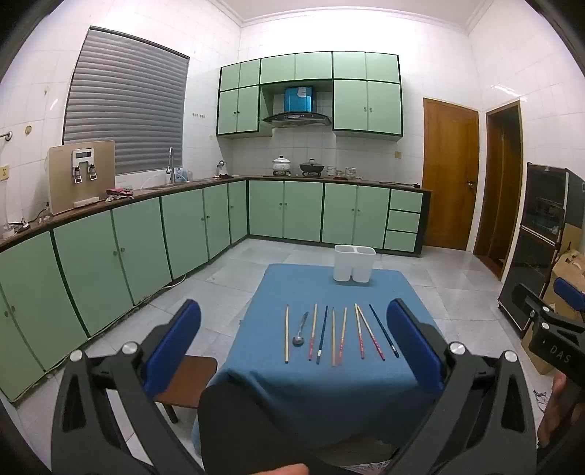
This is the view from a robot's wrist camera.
Question: What depth does the camera see the surface at (147,174) at (feet)? Digits only.
Answer: 5.8

Question: What depth does the camera see the surface at (378,381) at (feet)? Digits only.
Answer: 1.3

Question: What depth does the camera see the surface at (221,221) at (feet)? Digits only.
Answer: 7.4

Question: What depth does the camera see the surface at (266,276) at (feet)? Digits only.
Answer: 2.8

